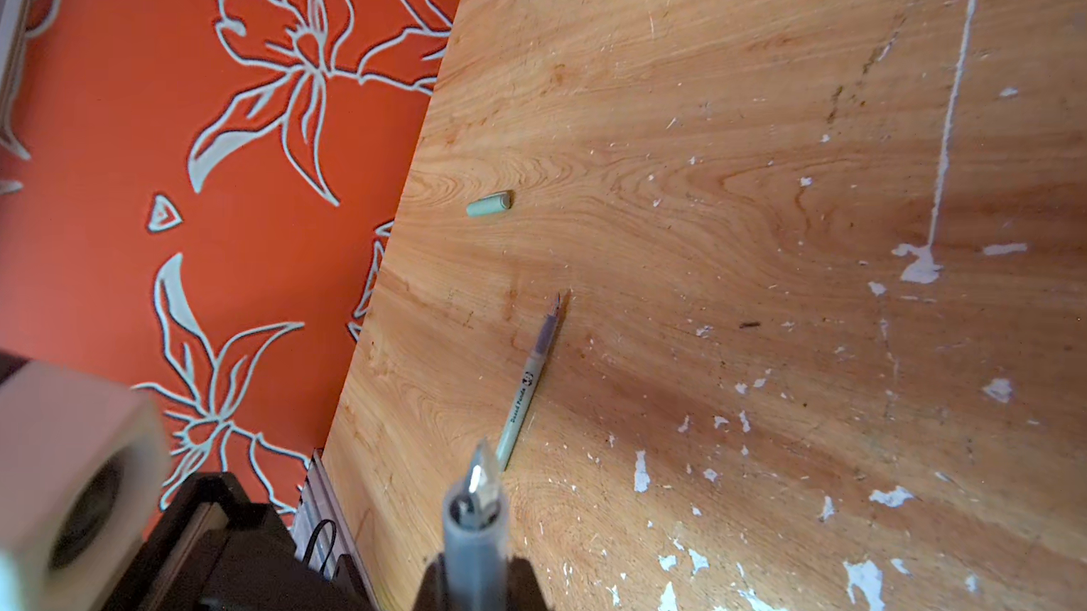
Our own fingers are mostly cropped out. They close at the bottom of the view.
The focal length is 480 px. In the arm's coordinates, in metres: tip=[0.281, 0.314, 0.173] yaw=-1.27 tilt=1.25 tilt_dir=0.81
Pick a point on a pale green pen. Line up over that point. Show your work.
Pale green pen: pixel (554, 312)
Where the gripper would land: (474, 584)
Error right in the image ≈ -0.120 m, after correcting for the viewing angle (in raw pixels, the point is right of the landing spot)
Error up in the image ≈ 0.159 m
Image right, in the arm's axes = (cos(yaw), sin(yaw)) = (cos(-1.27), sin(-1.27)) = (0.296, -0.955)
Image up, in the arm's axes = (-sin(yaw), cos(yaw)) = (0.955, 0.296)
Move = error right × image right + error up × image up = -0.120 × (0.296, -0.955) + 0.159 × (0.955, 0.296) = (0.116, 0.162) m
Target = tip + move = (0.281, 0.314) + (0.116, 0.162) = (0.397, 0.476) m
Distance to move = √(0.116² + 0.162²) = 0.199 m
Lined up before moving (within 0.02 m)? 0.199 ≥ 0.02, so no
